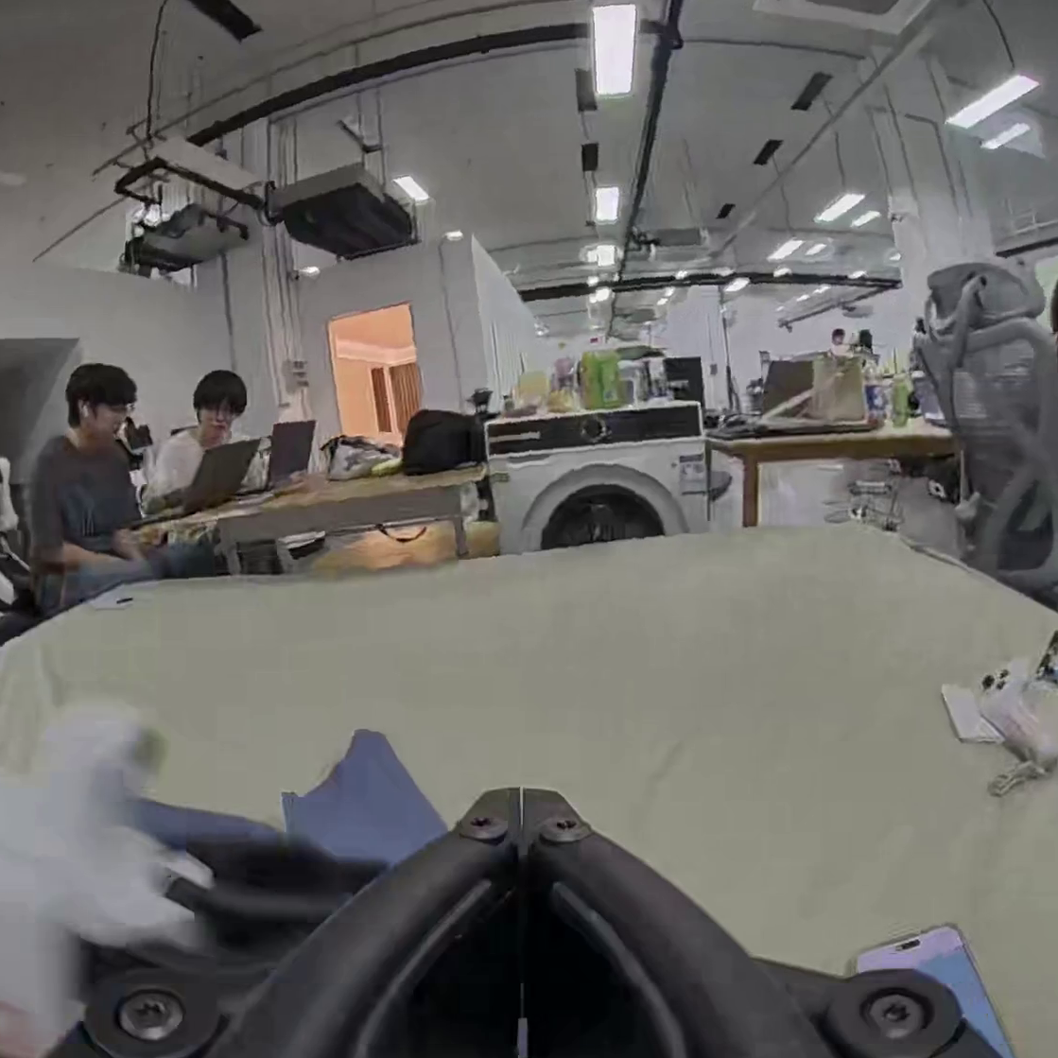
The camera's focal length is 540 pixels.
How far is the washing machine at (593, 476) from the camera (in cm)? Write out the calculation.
True span ≈ 59.0 cm
Edge pixels: (490, 487), (707, 464)
Apparent span = √((707 − 490)² + (487 − 464)²) = 218 px
Depth = focal length × true span / apparent span = 540 × 59.0 / 218 = 146.1 cm
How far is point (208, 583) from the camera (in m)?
1.23
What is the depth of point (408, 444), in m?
1.43
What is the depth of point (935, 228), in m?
4.07
